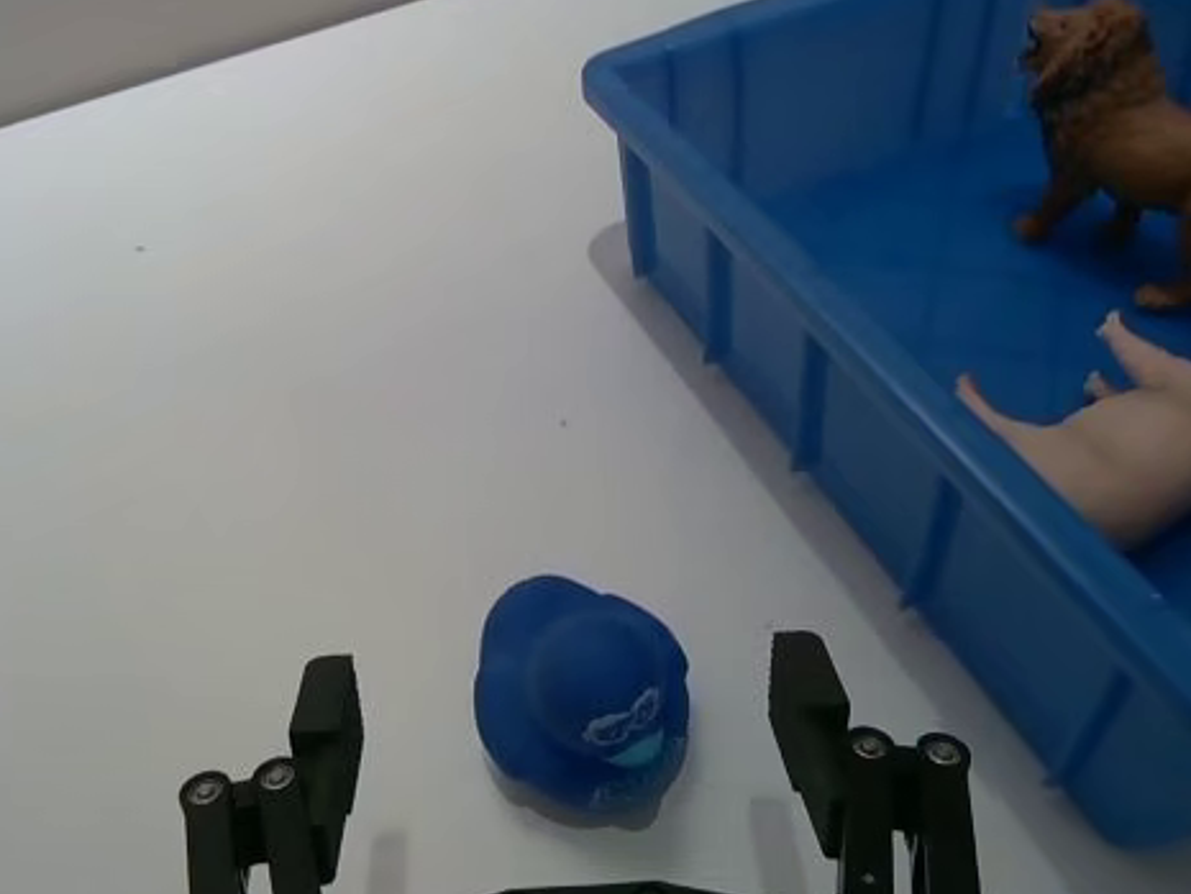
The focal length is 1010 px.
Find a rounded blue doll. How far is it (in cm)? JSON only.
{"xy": [580, 690], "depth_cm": 19.0}
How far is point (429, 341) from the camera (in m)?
0.327
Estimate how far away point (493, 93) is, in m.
0.434
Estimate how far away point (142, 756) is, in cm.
23.8
